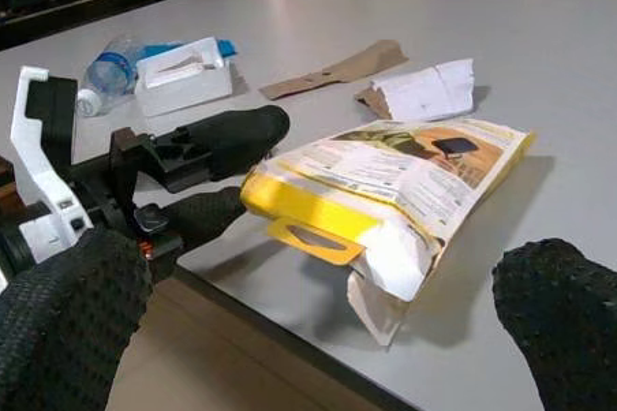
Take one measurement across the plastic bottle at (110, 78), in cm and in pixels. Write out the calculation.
Actual span ≈ 5.5 cm
Opposite edges: (93, 63), (128, 94)
Span in the image = √((128 - 93)² + (94 - 63)²) = 47 px
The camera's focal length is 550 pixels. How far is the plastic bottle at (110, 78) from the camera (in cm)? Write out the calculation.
Depth = focal length × actual span / span in the image = 550 × 5.5 / 47 = 64.4 cm
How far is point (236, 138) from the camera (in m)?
0.26
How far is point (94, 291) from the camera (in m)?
0.08
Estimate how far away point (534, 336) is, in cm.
9.2
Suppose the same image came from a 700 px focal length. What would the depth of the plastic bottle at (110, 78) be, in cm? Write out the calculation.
Depth = focal length × actual span / span in the image = 700 × 5.5 / 47 = 81.9 cm
